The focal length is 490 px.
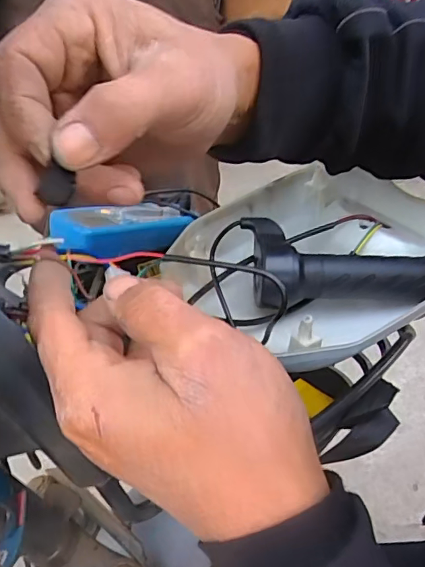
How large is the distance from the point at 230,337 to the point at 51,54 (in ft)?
0.447

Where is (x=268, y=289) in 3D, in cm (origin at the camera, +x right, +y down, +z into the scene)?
(4.0, 0.5, 35.5)

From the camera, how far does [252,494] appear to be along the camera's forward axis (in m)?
0.152

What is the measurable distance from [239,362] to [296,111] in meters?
0.181

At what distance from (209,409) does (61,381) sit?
5.5 centimetres

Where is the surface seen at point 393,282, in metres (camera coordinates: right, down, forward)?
(0.131, -0.001, 0.356)

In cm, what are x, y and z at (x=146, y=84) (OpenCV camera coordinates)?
(-2.6, -7.7, 19.7)

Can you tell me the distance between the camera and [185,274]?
1.252ft

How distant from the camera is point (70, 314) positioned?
7.72 inches

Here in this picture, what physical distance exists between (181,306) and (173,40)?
0.388ft

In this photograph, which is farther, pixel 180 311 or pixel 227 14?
pixel 227 14

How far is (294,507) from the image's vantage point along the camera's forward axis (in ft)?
0.500

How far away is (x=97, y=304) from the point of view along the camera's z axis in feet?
0.715

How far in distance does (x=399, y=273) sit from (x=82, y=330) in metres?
0.251

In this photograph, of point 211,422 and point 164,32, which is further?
point 164,32

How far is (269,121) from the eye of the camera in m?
0.285

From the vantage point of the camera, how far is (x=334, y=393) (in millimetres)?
372

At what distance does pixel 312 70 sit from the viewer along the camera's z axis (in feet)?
0.930

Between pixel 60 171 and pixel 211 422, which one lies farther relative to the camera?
pixel 60 171

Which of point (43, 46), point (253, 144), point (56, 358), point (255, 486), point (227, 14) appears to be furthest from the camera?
point (227, 14)

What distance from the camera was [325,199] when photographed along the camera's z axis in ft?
1.487

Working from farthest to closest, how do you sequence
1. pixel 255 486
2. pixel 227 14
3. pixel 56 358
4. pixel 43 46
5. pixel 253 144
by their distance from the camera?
pixel 227 14
pixel 253 144
pixel 43 46
pixel 56 358
pixel 255 486
